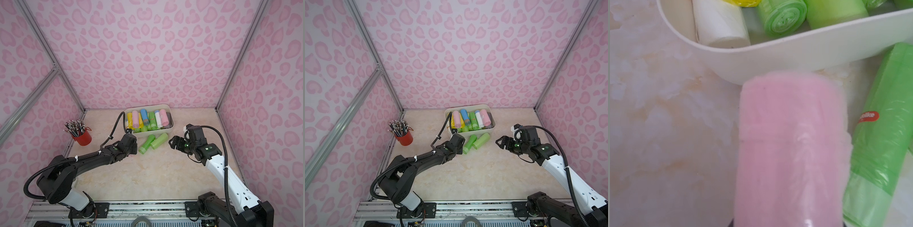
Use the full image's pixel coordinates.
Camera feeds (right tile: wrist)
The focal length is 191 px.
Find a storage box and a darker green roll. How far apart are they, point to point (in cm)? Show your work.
Storage box: pixel (844, 35), depth: about 13.5 cm
Darker green roll: pixel (889, 124), depth: about 14.6 cm
Gap in the image plane: about 7.1 cm
Depth gap = 14.6 - 13.5 = 1.1 cm
Total distance = sqrt(gap in the image plane^2 + depth gap^2) = sqrt(7.1^2 + 1.1^2) = 7.2 cm
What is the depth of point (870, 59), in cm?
20.1
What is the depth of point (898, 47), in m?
0.17
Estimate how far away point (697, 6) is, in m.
0.16
